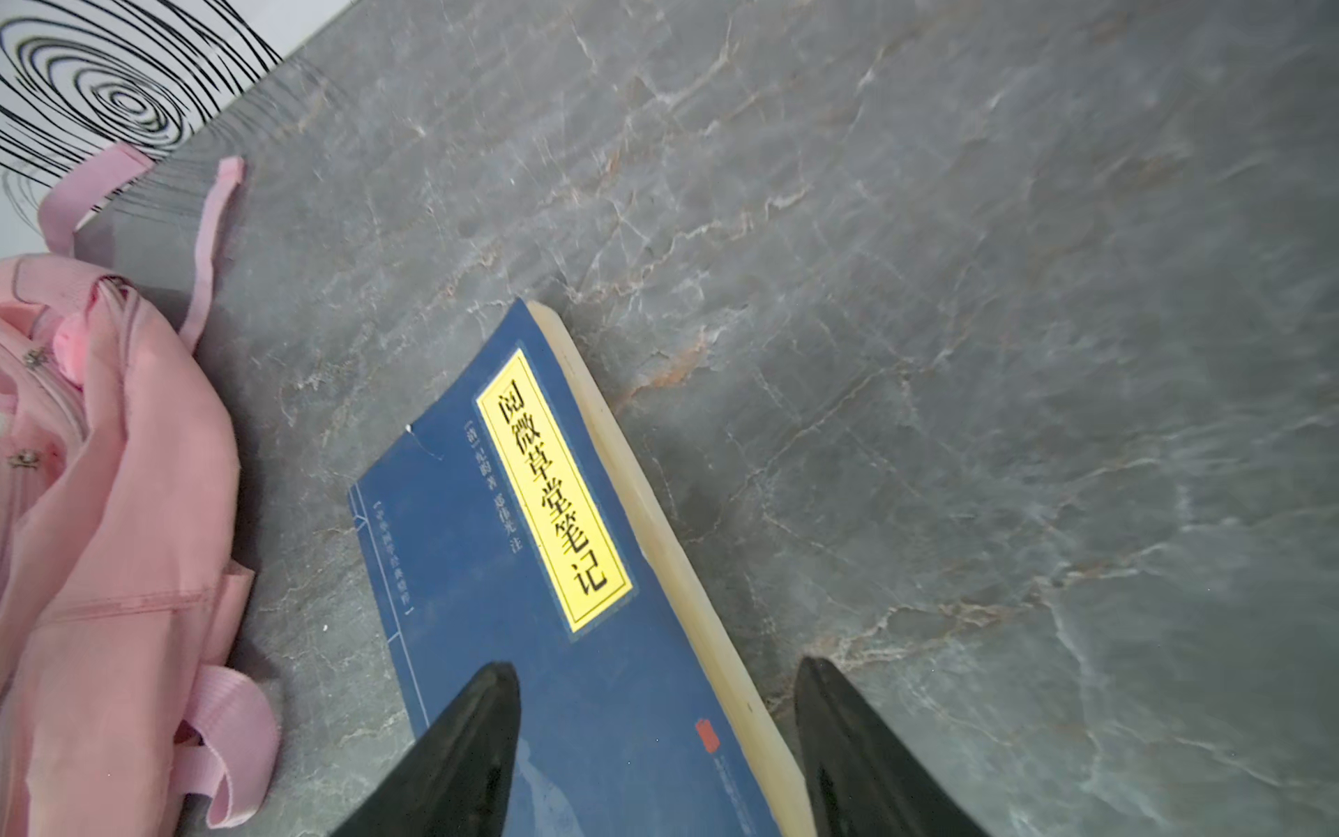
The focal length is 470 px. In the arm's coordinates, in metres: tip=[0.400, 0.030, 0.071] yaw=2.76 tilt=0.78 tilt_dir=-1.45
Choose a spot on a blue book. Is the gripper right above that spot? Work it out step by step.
Blue book: pixel (507, 566)
Going straight down, the gripper lands at: (710, 637)
Gap right in the image ≈ -0.078 m
Gap up in the image ≈ 0.015 m
Image right, in the arm's axes = (cos(yaw), sin(yaw)) = (cos(2.76), sin(2.76)) = (-0.928, 0.372)
Image up, in the arm's axes = (-sin(yaw), cos(yaw)) = (-0.372, -0.928)
Move = gap right · image right + gap up · image up = -0.078 · (-0.928, 0.372) + 0.015 · (-0.372, -0.928) = (0.067, -0.043) m
Goal = tip + move = (0.400, 0.030) + (0.067, -0.043) = (0.467, -0.013) m
Distance to move = √(0.067² + (-0.043)²) = 0.080 m
Lined up (within 0.02 m)? 0.080 ≥ 0.02, so no
